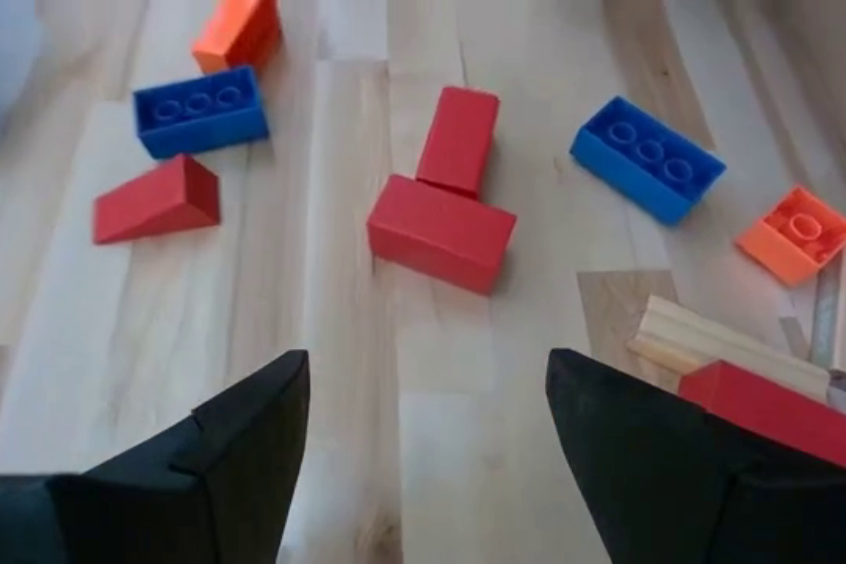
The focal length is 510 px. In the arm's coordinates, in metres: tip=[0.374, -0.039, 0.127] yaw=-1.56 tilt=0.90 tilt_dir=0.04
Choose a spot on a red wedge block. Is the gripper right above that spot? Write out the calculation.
Red wedge block: pixel (165, 202)
Spot straight below the gripper: (415, 478)
Gap right in the image: about -0.115 m
Gap up in the image: about 0.119 m
Image right, in the arm's axes = (cos(yaw), sin(yaw)) = (cos(-1.56), sin(-1.56)) = (0.011, -1.000)
Image up, in the arm's axes = (-sin(yaw), cos(yaw)) = (1.000, 0.011)
Move = gap right * image right + gap up * image up = -0.115 * (0.011, -1.000) + 0.119 * (1.000, 0.011) = (0.118, 0.116) m
Target = tip + move = (0.374, -0.039) + (0.118, 0.116) = (0.492, 0.077) m
Length of the move = sqrt(0.118^2 + 0.116^2) = 0.165 m
Lined up (within 0.02 m)? 0.165 >= 0.02, so no
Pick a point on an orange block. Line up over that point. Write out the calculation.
Orange block: pixel (802, 234)
Spot straight below the gripper: (415, 478)
Gap right in the image: about 0.183 m
Gap up in the image: about 0.102 m
Image right, in the arm's axes = (cos(yaw), sin(yaw)) = (cos(-1.56), sin(-1.56)) = (0.011, -1.000)
Image up, in the arm's axes = (-sin(yaw), cos(yaw)) = (1.000, 0.011)
Move = gap right * image right + gap up * image up = 0.183 * (0.011, -1.000) + 0.102 * (1.000, 0.011) = (0.104, -0.182) m
Target = tip + move = (0.374, -0.039) + (0.104, -0.182) = (0.478, -0.221) m
Length of the move = sqrt(0.104^2 + (-0.182)^2) = 0.210 m
Lined up before the move (within 0.02 m)? 0.210 >= 0.02, so no
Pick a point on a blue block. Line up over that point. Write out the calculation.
Blue block: pixel (632, 151)
Spot straight below the gripper: (415, 478)
Gap right in the image: about 0.112 m
Gap up in the image: about 0.148 m
Image right, in the arm's axes = (cos(yaw), sin(yaw)) = (cos(-1.56), sin(-1.56)) = (0.011, -1.000)
Image up, in the arm's axes = (-sin(yaw), cos(yaw)) = (1.000, 0.011)
Move = gap right * image right + gap up * image up = 0.112 * (0.011, -1.000) + 0.148 * (1.000, 0.011) = (0.149, -0.110) m
Target = tip + move = (0.374, -0.039) + (0.149, -0.110) = (0.523, -0.149) m
Length of the move = sqrt(0.149^2 + (-0.110)^2) = 0.185 m
Lined up before the move (within 0.02 m)? 0.185 >= 0.02, so no
